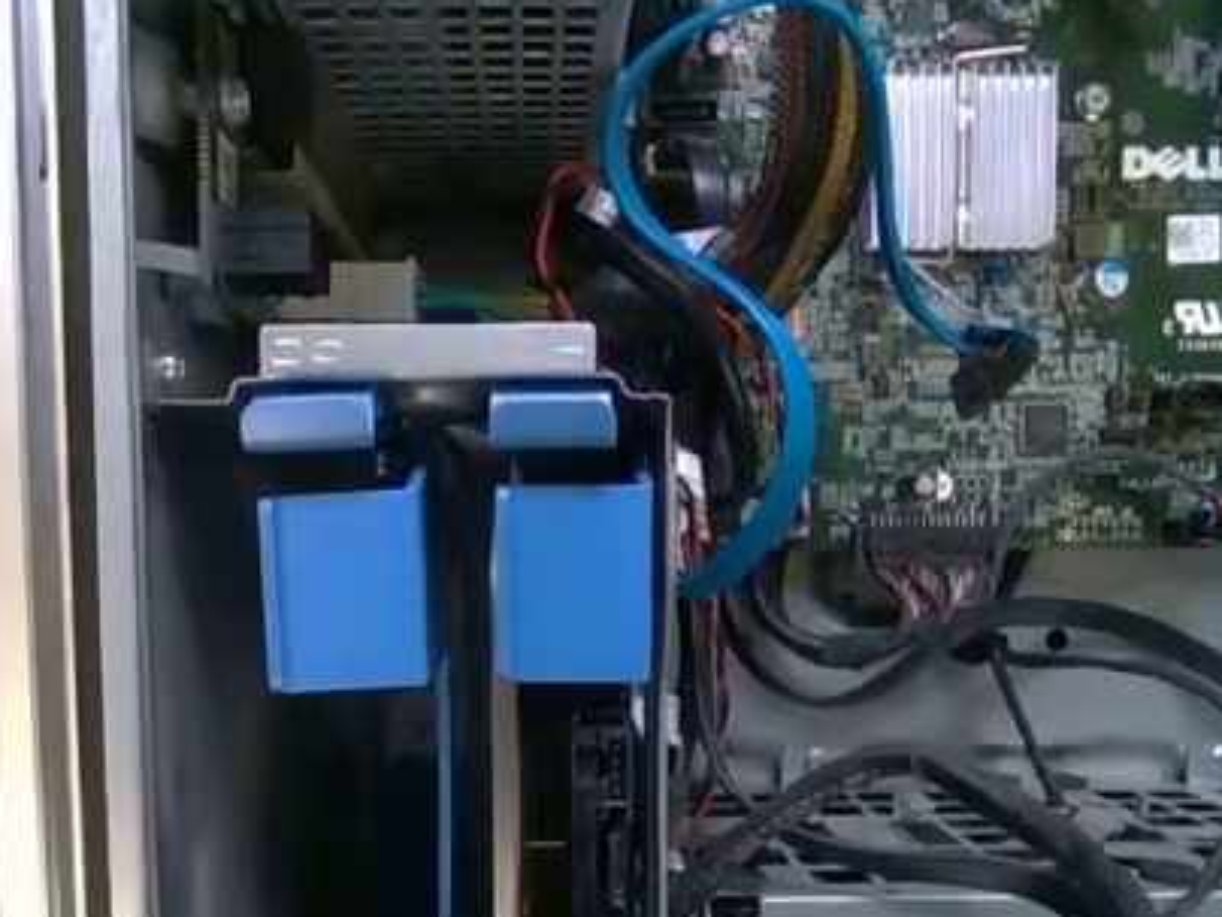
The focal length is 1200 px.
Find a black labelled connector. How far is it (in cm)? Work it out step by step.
Pixel: (1002, 355)
Opposite edges: (981, 410), (1006, 329)
Apparent size = sqrt((1006 - 981)^2 + (410 - 329)^2) = 85 px
Real size: about 1.9 cm
Distance = focal length * real size / apparent size = 1200 * 1.9 / 85 = 26.8 cm
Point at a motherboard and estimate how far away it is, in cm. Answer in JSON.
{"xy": [1159, 174], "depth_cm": 28.4}
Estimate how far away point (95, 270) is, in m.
0.143
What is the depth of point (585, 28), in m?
0.184
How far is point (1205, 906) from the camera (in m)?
0.218
